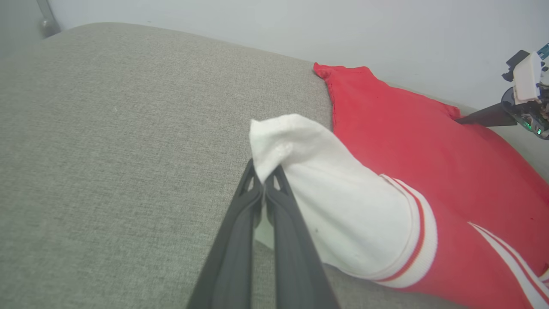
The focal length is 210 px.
point-to-point distance pixel (x=51, y=201)–the pale wall at (x=300, y=25) = 56.9 cm
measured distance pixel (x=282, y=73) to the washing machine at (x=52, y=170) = not in view
pixel (x=107, y=279) depth = 11.7 cm
